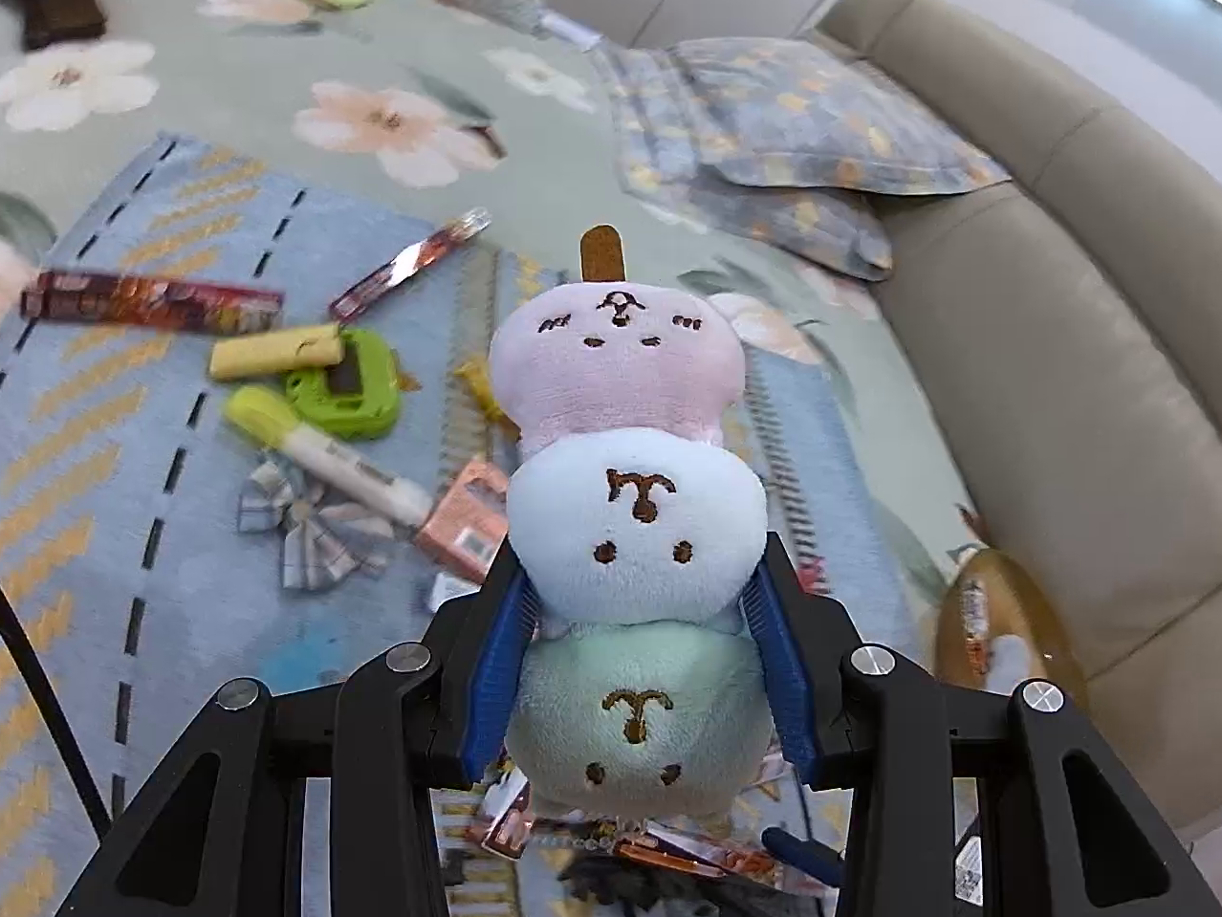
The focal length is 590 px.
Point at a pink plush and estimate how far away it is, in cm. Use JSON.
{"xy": [589, 357], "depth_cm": 12.0}
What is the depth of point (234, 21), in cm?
46.0
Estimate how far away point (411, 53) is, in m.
0.632
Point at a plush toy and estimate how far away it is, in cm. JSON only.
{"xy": [626, 525], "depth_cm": 9.8}
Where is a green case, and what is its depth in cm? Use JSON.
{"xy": [366, 412], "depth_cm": 28.2}
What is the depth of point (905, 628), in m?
0.445
